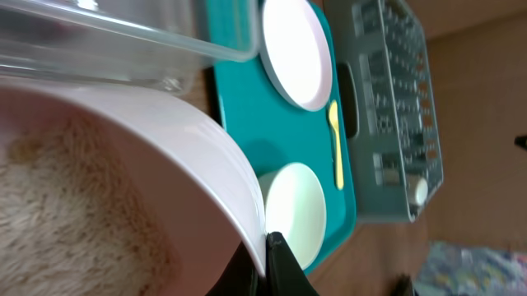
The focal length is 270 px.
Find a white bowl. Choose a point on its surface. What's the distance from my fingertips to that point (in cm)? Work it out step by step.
Where the fingertips would meet: pixel (261, 243), depth ~ 9.5 cm
White bowl: pixel (290, 185), depth ~ 31.4 cm
Forward = object depth - fingertip depth = 31.4 - 9.5 = 21.9 cm
Right of the fingertips ~ 3.1 cm
Down from the fingertips ~ 0.9 cm
Distance = sqrt(forward**2 + right**2 + down**2) = sqrt(21.9**2 + 3.1**2 + 0.9**2) = 22.1 cm
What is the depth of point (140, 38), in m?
0.132
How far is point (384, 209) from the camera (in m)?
0.497
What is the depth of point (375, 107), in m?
0.496
